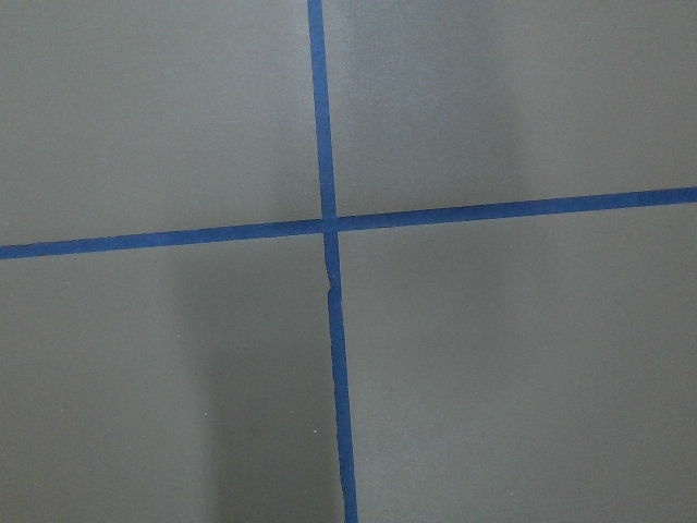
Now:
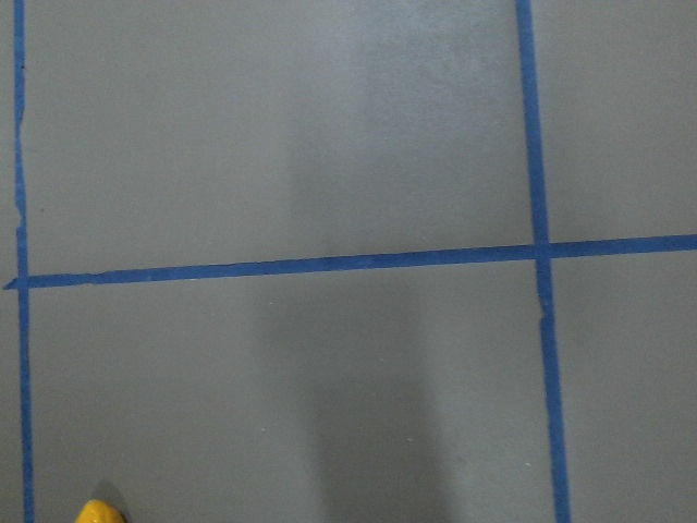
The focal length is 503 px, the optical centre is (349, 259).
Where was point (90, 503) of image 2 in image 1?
out of view
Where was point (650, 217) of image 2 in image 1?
[428, 191]
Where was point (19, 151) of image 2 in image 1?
out of view
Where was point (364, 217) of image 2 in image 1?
[160, 191]
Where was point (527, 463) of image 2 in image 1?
[315, 430]
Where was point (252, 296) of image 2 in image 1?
[49, 272]
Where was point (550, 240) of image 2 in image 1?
[337, 214]
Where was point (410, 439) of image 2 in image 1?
[205, 411]
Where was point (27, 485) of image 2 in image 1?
out of view
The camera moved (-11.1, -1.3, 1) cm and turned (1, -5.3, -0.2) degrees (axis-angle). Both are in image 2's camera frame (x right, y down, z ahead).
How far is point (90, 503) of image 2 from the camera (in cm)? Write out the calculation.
Same point in image 1: out of view, so can't triangulate
Depth ≈ 37.4 cm
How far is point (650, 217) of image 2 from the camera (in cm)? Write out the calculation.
Same point in image 1: (428, 191)
Lens distortion: small
Corrected for the turn = (428, 191) rotated by (-1, 5.3, 0.2) degrees = (477, 199)
Disparity in x = 477 - 650 = -173 px
Pixels from centre = 477 - 349 = 128 px
Depth = (focal length * move right - pixels from centre * move ahead) / disparity = (503 * (-11.1) - 128 * 1) / (-173) = (-5583.3 - 128) / (-173) = -5711.3 / (-173) = 33.0 cm
